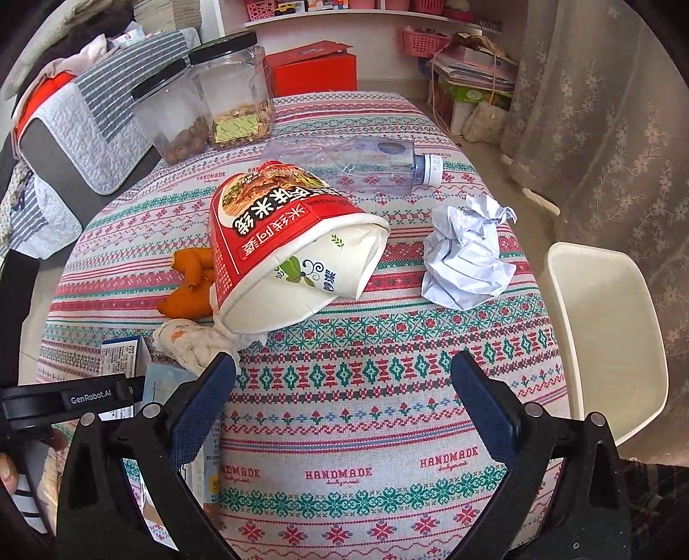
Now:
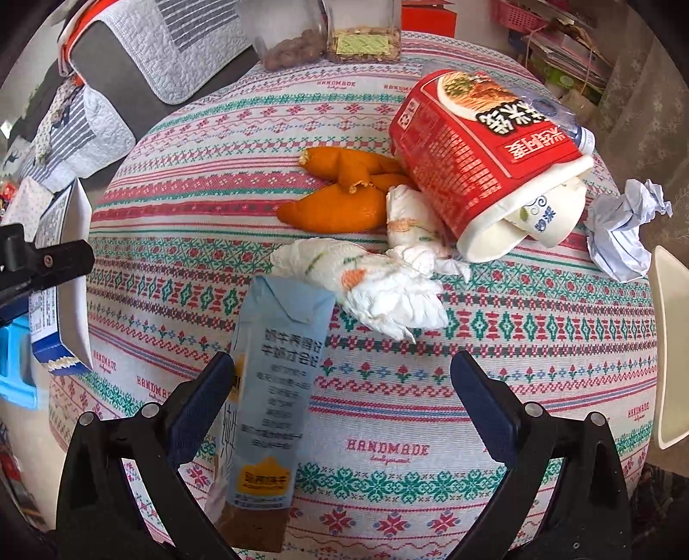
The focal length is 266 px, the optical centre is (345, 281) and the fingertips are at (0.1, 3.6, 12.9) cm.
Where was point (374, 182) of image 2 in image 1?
[209, 276]
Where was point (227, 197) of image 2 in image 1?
[132, 295]
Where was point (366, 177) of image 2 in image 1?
[196, 277]
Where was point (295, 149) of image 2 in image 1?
[174, 249]
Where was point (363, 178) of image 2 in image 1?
[193, 279]
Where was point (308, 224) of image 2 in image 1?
[175, 314]
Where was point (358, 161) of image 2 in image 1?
[198, 261]
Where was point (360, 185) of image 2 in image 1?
[192, 285]
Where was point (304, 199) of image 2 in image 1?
[172, 294]
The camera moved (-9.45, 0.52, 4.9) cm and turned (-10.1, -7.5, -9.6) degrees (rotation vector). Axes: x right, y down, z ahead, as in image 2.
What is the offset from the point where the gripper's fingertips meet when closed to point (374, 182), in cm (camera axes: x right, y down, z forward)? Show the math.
Same point in image 1: (209, 276)
Lens distortion: too large to triangulate
Depth ~ 14.8 cm
Right of the camera ~ 1.7 cm
Down from the camera ~ -5.8 cm
Offset = (right, down, depth) - fingertips = (1.7, -5.8, 14.8) - (0.1, 3.6, 12.9) = (1.6, -9.4, 1.9) cm
Would the fingertips close on that exact spot? no
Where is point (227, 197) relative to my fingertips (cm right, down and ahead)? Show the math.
Same point in image 1: (132, 295)
Lens distortion: too large to triangulate
Depth ~ 17.8 cm
Right of the camera ~ -8.8 cm
Down from the camera ~ -6.3 cm
Offset = (right, down, depth) - fingertips = (-8.8, -6.3, 17.8) - (0.1, 3.6, 12.9) = (-8.9, -9.9, 4.9) cm
Would the fingertips close on that exact spot? no
